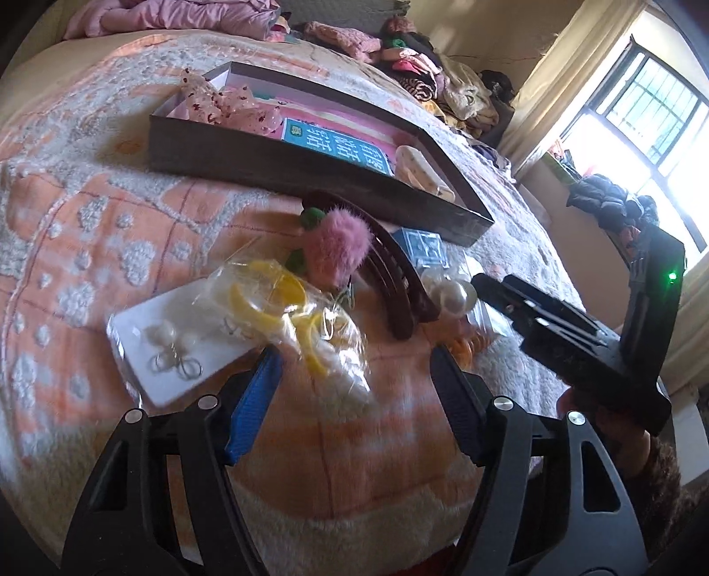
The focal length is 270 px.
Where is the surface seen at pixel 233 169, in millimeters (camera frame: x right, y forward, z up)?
(-77, 153, 73)

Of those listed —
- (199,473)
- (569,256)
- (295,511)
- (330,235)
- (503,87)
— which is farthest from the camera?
(503,87)

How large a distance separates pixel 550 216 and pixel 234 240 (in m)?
1.846

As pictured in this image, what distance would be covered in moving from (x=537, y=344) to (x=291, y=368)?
12.2cm

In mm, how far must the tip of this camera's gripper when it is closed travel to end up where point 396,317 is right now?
41

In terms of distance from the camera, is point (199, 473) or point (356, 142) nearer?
point (199, 473)

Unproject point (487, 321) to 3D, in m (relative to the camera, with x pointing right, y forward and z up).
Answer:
(0.093, 0.173, -0.027)

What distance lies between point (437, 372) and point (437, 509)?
8.5 cm

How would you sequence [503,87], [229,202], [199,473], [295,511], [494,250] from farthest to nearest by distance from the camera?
1. [503,87]
2. [494,250]
3. [229,202]
4. [295,511]
5. [199,473]

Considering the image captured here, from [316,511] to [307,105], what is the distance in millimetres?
404

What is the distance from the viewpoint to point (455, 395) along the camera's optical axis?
8.6 cm

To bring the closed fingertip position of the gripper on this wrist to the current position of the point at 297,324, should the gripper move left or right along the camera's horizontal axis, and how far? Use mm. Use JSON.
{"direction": "left", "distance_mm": 23}

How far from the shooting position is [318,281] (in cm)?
13.6

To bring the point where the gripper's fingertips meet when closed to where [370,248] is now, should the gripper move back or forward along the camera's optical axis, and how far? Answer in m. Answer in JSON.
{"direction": "forward", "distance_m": 0.029}

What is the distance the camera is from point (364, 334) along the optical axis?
145mm

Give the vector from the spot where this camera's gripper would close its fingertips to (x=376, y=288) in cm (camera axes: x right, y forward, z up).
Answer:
(1.4, 3.7, 3.1)

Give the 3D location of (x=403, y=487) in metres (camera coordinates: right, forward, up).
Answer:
(0.025, 0.105, -0.101)

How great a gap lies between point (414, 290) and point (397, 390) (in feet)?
0.185

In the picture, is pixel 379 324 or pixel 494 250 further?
pixel 494 250

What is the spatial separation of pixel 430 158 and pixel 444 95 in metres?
1.535

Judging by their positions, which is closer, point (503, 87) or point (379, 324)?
point (379, 324)

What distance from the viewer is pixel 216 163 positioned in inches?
5.77

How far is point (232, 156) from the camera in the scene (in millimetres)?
146

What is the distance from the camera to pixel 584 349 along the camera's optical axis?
9.8 cm

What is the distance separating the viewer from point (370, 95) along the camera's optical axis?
1.875 ft

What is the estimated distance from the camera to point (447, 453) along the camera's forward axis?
12.5 centimetres

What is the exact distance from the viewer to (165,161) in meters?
0.133
